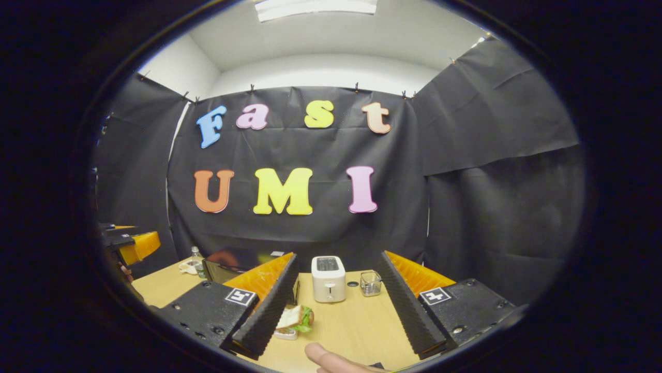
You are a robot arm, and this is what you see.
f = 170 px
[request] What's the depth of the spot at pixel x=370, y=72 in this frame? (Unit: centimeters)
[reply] 112.6
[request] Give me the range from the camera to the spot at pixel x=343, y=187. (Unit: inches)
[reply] 38.4
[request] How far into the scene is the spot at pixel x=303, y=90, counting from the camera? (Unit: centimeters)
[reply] 101.3
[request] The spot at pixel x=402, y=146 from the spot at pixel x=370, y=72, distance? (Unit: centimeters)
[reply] 88.7
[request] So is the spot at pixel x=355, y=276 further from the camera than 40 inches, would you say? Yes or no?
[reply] No
